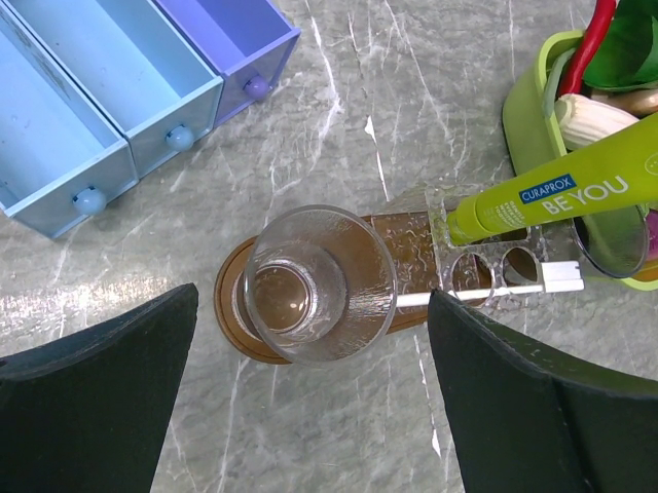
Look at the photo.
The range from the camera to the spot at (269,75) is 33.4cm.
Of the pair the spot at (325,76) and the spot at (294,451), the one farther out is the spot at (325,76).
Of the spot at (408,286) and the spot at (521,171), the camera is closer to the spot at (408,286).
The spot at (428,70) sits 43.9cm from the camera.
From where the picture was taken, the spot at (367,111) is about 39.9cm away.
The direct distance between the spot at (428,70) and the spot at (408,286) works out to 26.6cm.
